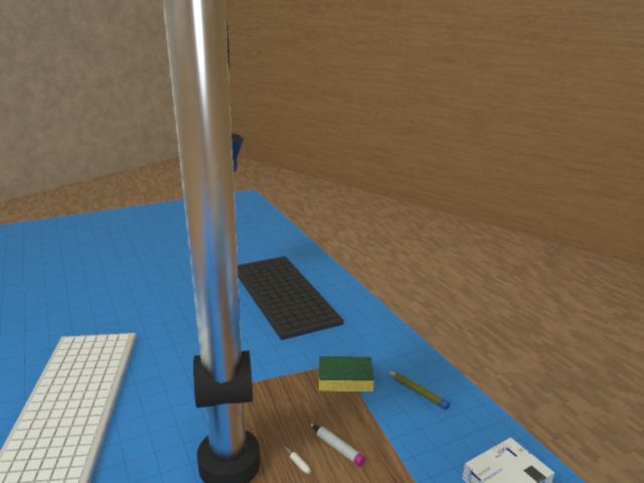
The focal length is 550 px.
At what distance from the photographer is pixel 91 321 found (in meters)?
1.054

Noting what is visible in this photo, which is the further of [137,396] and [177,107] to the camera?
[137,396]

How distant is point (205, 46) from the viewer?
1.410 ft

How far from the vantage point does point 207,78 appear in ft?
1.457

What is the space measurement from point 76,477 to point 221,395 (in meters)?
0.234

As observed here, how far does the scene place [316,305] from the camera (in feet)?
3.578

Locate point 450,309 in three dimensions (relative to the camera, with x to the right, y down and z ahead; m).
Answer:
(0.544, 0.288, 2.318)

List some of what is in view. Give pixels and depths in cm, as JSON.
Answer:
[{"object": "keyboard", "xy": [287, 298], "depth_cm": 111.3}, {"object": "marker", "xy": [339, 445], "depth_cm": 76.1}, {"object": "sponge", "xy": [345, 373], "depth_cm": 87.9}]

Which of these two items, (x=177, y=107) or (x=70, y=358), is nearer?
(x=177, y=107)

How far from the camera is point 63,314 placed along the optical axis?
3.526 feet

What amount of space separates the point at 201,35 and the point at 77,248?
1067mm

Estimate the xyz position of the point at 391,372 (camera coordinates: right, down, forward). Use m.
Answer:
(0.117, 0.219, 0.913)

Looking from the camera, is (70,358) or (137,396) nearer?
(137,396)

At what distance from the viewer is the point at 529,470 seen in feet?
2.325

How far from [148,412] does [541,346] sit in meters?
1.676

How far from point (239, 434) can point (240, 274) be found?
546 mm

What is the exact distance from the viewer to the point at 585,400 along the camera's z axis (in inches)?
71.34

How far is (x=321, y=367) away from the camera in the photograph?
0.892m
